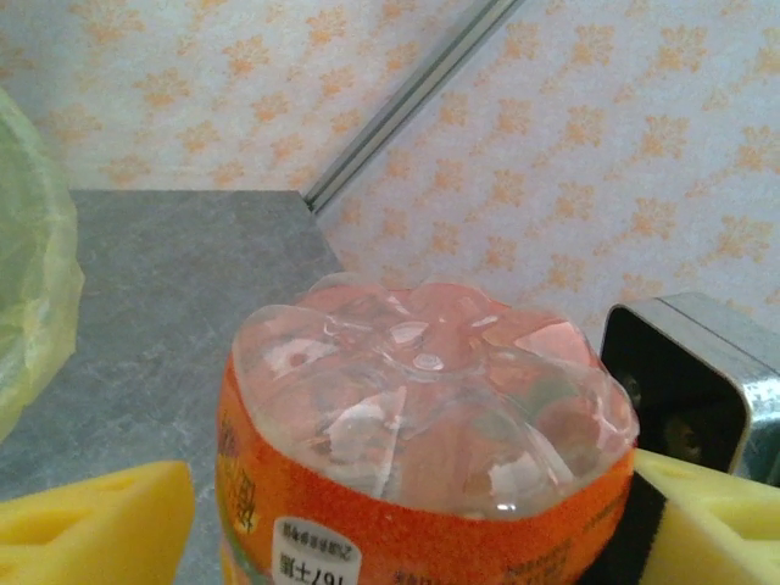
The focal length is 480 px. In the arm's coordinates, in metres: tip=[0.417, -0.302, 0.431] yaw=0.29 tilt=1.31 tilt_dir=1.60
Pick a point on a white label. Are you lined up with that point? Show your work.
White label: at (312, 555)
Where the gripper would land, going straight down: (390, 471)
Offset right in the picture ≈ -0.023 m
Offset up in the picture ≈ -0.021 m
Picture right, in the arm's axes = (cos(yaw), sin(yaw)) = (cos(0.29), sin(0.29)) = (0.958, 0.286)
Picture up, in the arm's axes = (-sin(yaw), cos(yaw)) = (-0.286, 0.958)
Move = offset right × picture right + offset up × picture up = -0.023 × (0.958, 0.286) + (-0.021) × (-0.286, 0.958) = (-0.016, -0.027) m
New position = tip + move = (0.417, -0.302) + (-0.016, -0.027) = (0.401, -0.329) m
Length of the move = √((-0.016)² + (-0.027)²) = 0.031 m
Lined up (within 0.02 m)? 0.031 ≥ 0.02, so no
